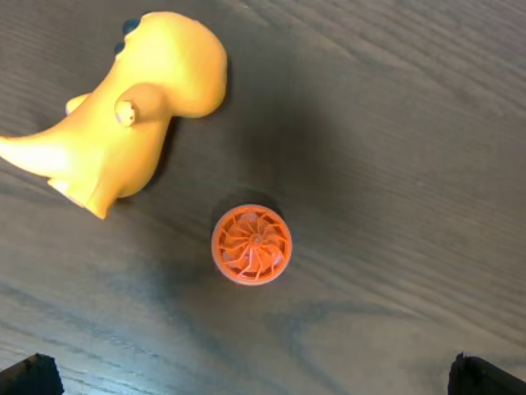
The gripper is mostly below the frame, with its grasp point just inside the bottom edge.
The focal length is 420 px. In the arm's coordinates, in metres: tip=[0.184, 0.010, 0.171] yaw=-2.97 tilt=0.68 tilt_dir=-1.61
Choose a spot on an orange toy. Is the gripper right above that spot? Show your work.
Orange toy: pixel (95, 153)
Spot straight below the gripper: (202, 337)
Gap right in the picture: about -0.064 m
Gap up in the picture: about 0.099 m
Picture right, in the arm's axes = (cos(yaw), sin(yaw)) = (cos(-2.97), sin(-2.97)) = (-0.985, -0.171)
Picture up, in the arm's axes = (-sin(yaw), cos(yaw)) = (0.171, -0.985)
Move = gap right * picture right + gap up * picture up = -0.064 * (-0.985, -0.171) + 0.099 * (0.171, -0.985) = (0.080, -0.087) m
New position = tip + move = (0.184, 0.010) + (0.080, -0.087) = (0.264, -0.077) m
Distance to move = sqrt(0.080^2 + (-0.087)^2) = 0.118 m
Lined up (within 0.02 m)? 0.118 >= 0.02, so no
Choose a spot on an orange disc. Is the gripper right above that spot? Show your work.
Orange disc: pixel (252, 243)
Spot straight below the gripper: (202, 337)
Gap right in the picture: about 0.027 m
Gap up in the picture: about 0.059 m
Picture right, in the arm's axes = (cos(yaw), sin(yaw)) = (cos(-2.97), sin(-2.97)) = (-0.985, -0.171)
Picture up, in the arm's axes = (-sin(yaw), cos(yaw)) = (0.171, -0.985)
Move = gap right * picture right + gap up * picture up = 0.027 * (-0.985, -0.171) + 0.059 * (0.171, -0.985) = (-0.017, -0.063) m
New position = tip + move = (0.184, 0.010) + (-0.017, -0.063) = (0.167, -0.053) m
Distance to move = sqrt((-0.017)^2 + (-0.063)^2) = 0.065 m
Lined up (within 0.02 m)? 0.065 >= 0.02, so no
